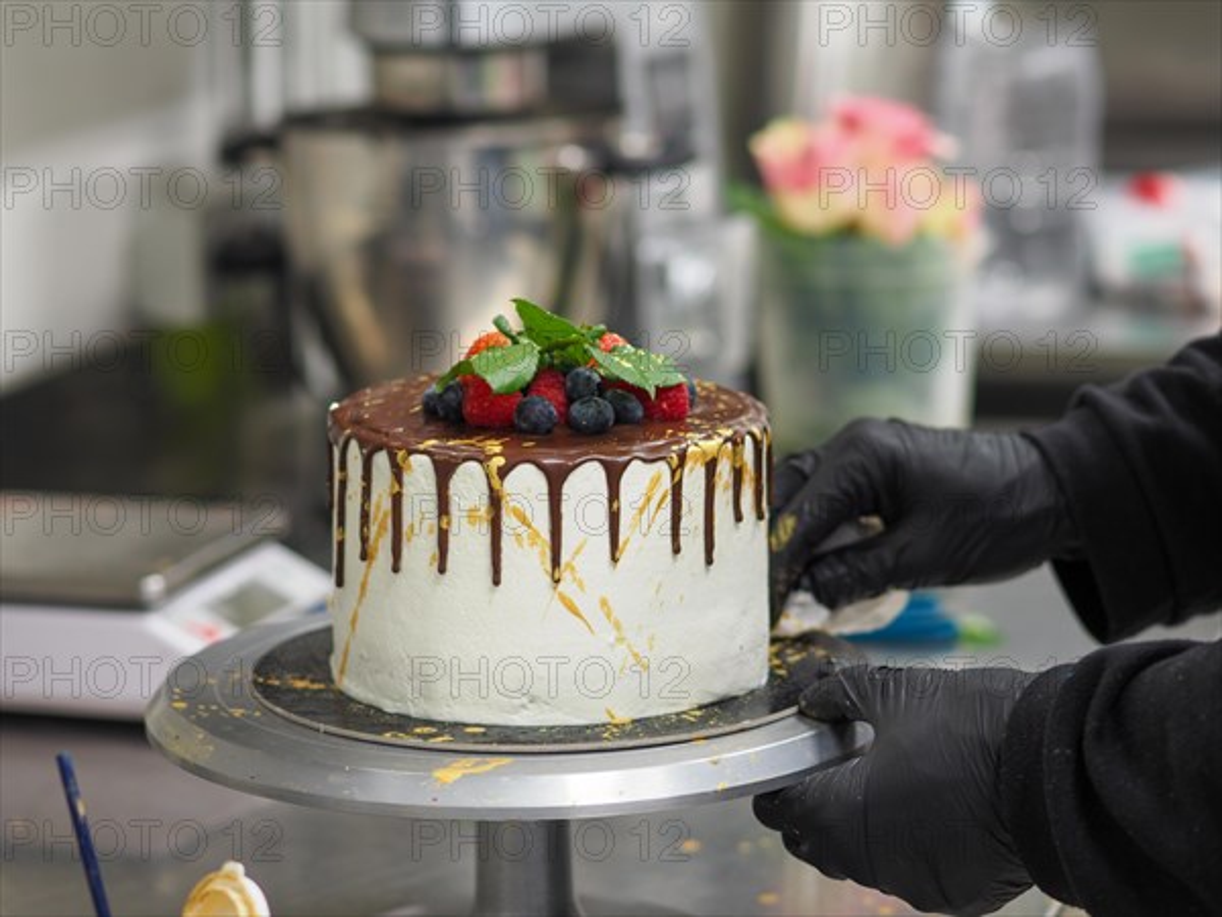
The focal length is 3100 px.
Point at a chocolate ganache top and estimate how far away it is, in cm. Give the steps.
Position in the image: (548, 453)
Opposite edges: (328, 461), (768, 453)
Size in pixels = √((768 − 328)² + (461 − 453)²) = 440 px
Actual size ≈ 17.6 cm
Distance from the camera = focal length × actual size ÷ size in pixels = 3100 × 17.6 ÷ 440 = 124.0 cm
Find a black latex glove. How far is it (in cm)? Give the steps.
Position in the image: (917, 510)
Opposite edges: (774, 522), (1060, 498)
Size in pixels = √((1060 − 774)² + (522 − 498)²) = 287 px
Actual size ≈ 13.7 cm
Distance from the camera = focal length × actual size ÷ size in pixels = 3100 × 13.7 ÷ 287 = 148.0 cm
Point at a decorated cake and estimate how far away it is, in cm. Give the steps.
Position in the image: (548, 532)
Opposite edges: (337, 549), (764, 520)
Size in pixels = √((764 − 337)² + (549 − 520)²) = 428 px
Actual size ≈ 17.0 cm
Distance from the camera = focal length × actual size ÷ size in pixels = 3100 × 17.0 ÷ 428 = 123.1 cm
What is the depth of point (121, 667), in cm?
151.2
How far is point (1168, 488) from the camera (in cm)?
151.3
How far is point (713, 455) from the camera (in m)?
1.235
